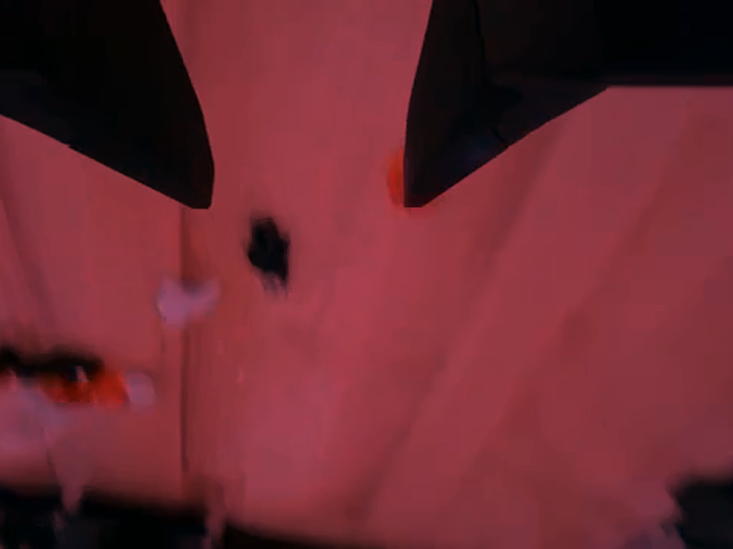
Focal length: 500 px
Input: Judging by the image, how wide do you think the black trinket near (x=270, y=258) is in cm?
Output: 1.8
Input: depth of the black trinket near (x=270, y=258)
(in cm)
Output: 21.6
